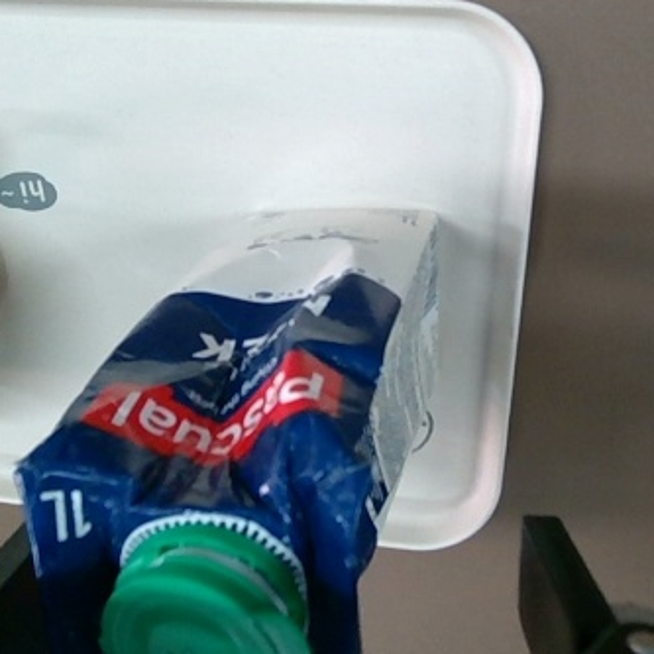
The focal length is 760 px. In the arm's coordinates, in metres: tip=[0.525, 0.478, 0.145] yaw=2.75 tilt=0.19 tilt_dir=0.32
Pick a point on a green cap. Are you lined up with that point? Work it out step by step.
Green cap: at (203, 627)
Where the gripper would land: (375, 321)
Error right in the picture ≈ -0.004 m
Error up in the picture ≈ 0.019 m, ignoring height (the point only appears below the landing spot because of the viewpoint)
Picture right, in the arm's axes = (cos(yaw), sin(yaw)) = (cos(2.75), sin(2.75)) = (-0.924, 0.382)
Picture up, in the arm's axes = (-sin(yaw), cos(yaw)) = (-0.382, -0.924)
Move = error right · picture right + error up · picture up = -0.004 · (-0.924, 0.382) + 0.019 · (-0.382, -0.924) = (-0.004, -0.019) m
Goal = tip + move = (0.525, 0.478) + (-0.004, -0.019) = (0.521, 0.459) m
Length of the move = √((-0.004)² + (-0.019)²) = 0.019 m
Lined up (within 0.02 m)? 0.019 < 0.02, so yes
